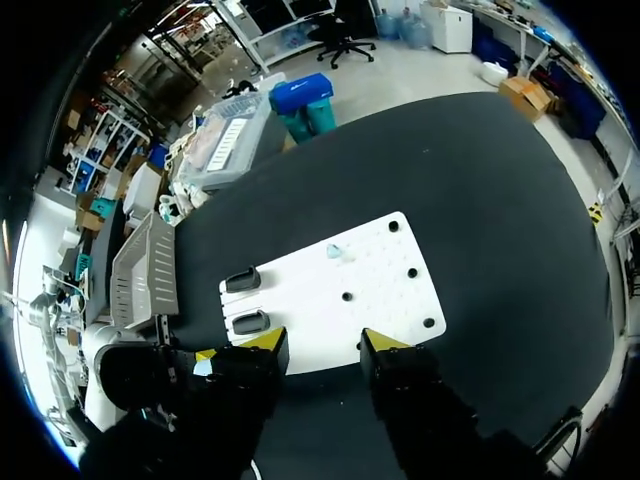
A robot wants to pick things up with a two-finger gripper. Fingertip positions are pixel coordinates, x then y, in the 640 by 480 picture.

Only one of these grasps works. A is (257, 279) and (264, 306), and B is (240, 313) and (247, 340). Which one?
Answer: B

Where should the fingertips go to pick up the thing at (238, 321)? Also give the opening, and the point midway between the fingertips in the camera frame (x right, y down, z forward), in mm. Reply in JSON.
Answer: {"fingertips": [[254, 306], [262, 340]], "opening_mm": 48, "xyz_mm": [-91, 99, 267]}

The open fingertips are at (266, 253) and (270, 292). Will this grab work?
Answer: No

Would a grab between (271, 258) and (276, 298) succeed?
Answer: No

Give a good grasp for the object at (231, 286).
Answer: [[246, 267], [251, 299]]

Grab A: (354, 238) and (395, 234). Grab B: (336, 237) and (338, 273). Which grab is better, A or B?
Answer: B

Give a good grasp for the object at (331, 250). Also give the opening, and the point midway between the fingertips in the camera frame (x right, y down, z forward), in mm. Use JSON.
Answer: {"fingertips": [[325, 256], [350, 254]], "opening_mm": 32, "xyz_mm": [16, 5, 255]}

